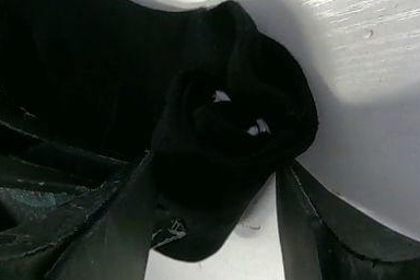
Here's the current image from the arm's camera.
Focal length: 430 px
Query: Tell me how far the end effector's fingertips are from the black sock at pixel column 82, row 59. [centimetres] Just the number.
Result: 8.3
